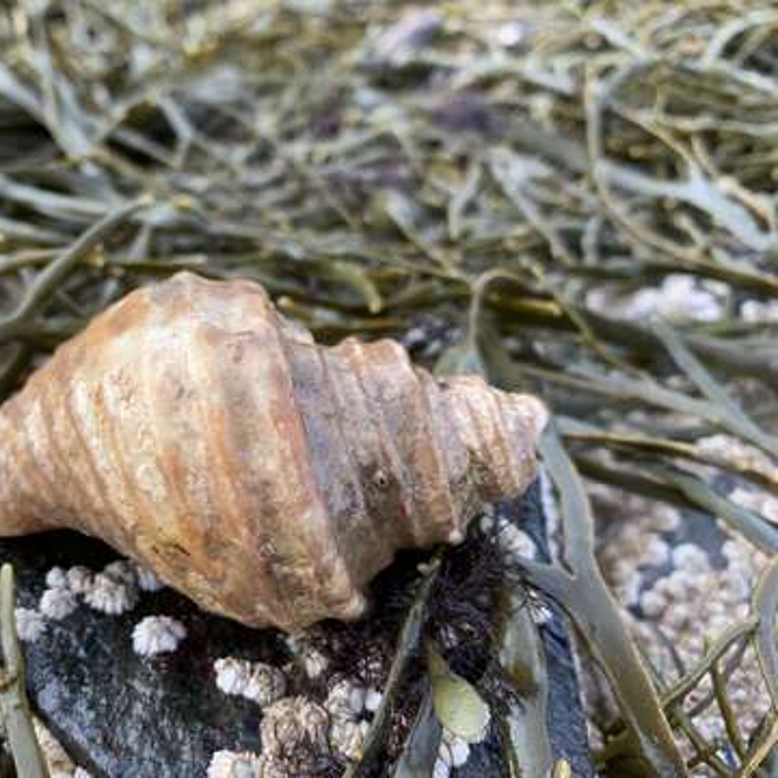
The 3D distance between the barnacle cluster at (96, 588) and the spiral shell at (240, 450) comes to 1.6in.
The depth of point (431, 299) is 10.7in.
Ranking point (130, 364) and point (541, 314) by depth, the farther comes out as point (541, 314).
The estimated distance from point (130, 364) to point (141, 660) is 1.8in.
